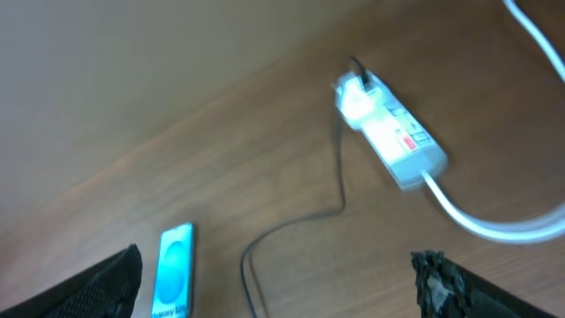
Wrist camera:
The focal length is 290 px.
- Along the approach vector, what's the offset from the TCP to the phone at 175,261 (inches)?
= 10.3
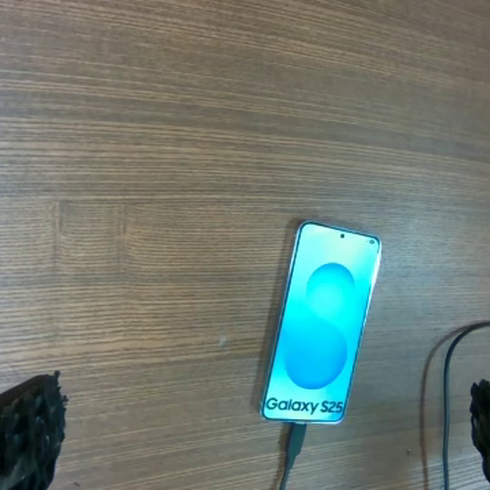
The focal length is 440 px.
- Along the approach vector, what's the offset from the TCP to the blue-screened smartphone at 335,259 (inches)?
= 8.5
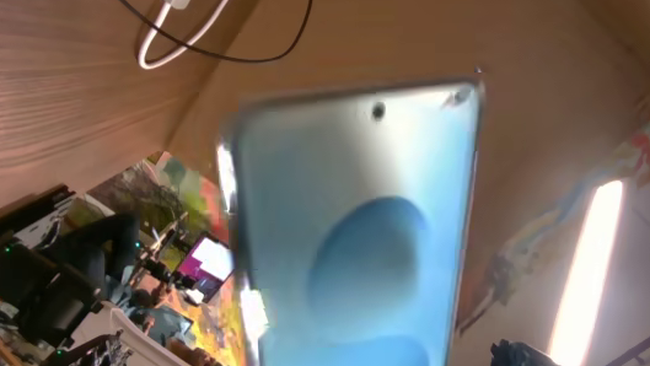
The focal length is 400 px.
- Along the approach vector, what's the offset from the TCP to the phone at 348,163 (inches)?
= 0.6
